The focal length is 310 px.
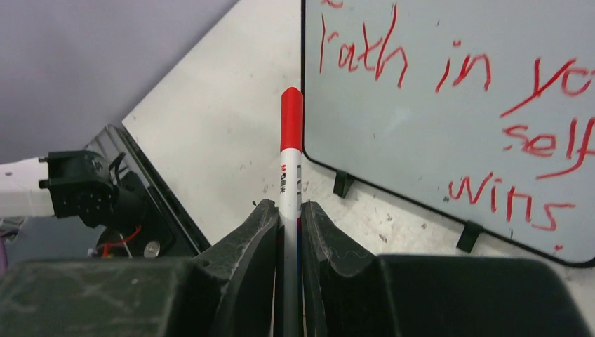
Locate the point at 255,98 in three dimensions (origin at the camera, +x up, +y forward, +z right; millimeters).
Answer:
(121, 530, -70)

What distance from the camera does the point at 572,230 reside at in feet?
0.77

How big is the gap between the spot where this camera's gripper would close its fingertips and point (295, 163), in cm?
2.2

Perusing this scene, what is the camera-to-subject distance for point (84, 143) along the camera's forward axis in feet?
2.21

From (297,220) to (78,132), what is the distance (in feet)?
2.34

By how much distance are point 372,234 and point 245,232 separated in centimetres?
27.4

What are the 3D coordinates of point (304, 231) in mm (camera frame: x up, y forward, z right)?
(-23, 112, 4)

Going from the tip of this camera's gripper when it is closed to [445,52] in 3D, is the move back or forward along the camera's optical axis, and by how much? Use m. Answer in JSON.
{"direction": "forward", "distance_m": 0.095}

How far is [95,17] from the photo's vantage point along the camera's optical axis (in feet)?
1.86

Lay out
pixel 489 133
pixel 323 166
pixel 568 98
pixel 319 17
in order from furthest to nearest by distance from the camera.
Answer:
pixel 323 166
pixel 319 17
pixel 489 133
pixel 568 98

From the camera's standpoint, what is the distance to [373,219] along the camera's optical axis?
0.35 m

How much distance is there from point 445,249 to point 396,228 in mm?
53

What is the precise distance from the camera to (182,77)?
0.66 m

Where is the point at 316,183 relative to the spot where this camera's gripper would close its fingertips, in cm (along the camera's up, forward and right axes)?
(-0.2, 25.4, 3.1)

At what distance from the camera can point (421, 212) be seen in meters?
0.33

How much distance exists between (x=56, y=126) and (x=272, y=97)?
0.47 meters

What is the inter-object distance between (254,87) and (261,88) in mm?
17

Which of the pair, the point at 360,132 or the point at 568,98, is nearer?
the point at 568,98

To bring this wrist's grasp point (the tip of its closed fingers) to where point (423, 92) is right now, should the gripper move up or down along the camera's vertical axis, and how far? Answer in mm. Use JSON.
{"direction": "up", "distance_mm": 85}

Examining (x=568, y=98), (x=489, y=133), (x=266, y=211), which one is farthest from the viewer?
(x=489, y=133)

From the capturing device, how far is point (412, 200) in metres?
0.32

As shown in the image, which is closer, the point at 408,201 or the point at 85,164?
the point at 408,201

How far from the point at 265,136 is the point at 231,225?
14.5cm

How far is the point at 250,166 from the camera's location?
1.518ft

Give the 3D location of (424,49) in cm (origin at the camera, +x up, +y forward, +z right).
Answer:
(9.9, 25.4, 10.8)

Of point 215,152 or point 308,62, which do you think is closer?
point 308,62

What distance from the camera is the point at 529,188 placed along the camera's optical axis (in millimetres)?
242
